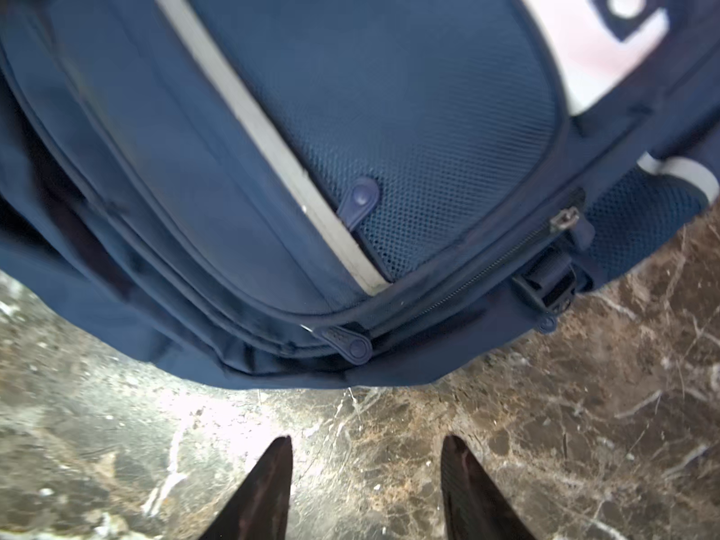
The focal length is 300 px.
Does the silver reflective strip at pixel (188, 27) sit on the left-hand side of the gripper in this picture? Yes
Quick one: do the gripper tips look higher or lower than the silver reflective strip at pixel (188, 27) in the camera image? Lower
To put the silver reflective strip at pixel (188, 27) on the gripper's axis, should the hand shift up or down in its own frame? Up
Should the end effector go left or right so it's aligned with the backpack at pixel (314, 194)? Left
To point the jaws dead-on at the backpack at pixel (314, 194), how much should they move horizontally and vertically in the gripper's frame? 2.1 cm to the left; 6.1 cm up
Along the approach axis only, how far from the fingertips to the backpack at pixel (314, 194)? 6.3 cm
